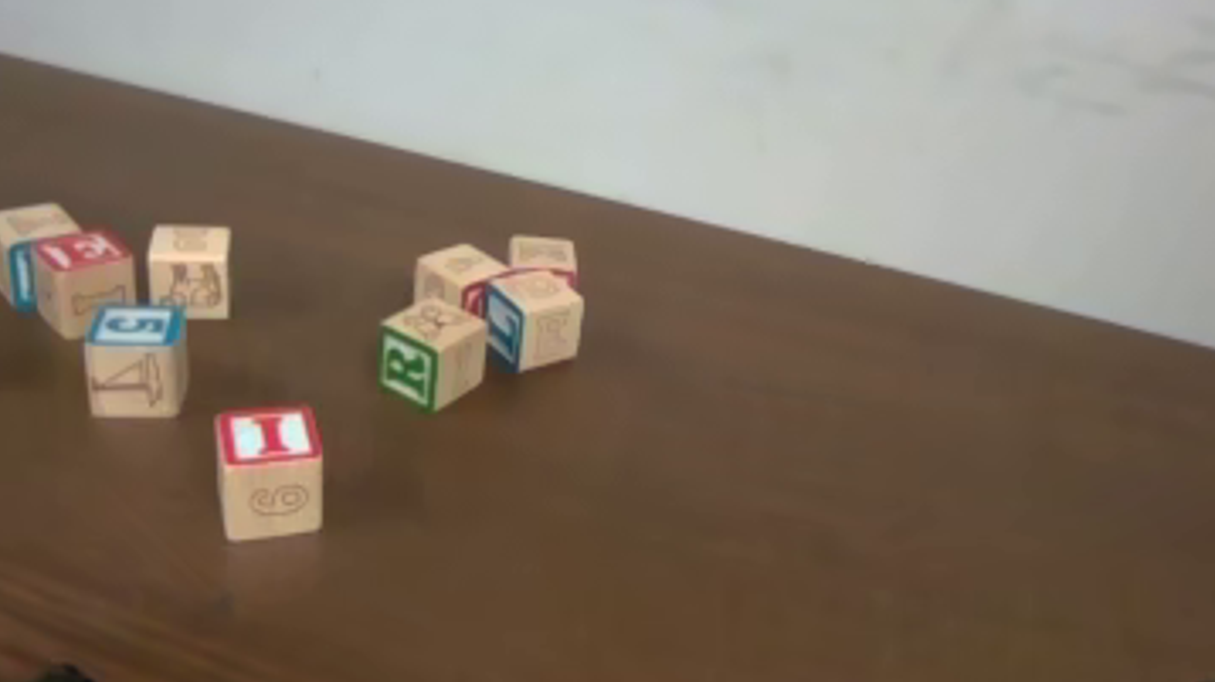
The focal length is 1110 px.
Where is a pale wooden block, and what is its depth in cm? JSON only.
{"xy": [266, 436], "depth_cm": 35.0}
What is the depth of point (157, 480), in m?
0.369
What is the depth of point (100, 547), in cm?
33.8
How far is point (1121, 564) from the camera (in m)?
0.413
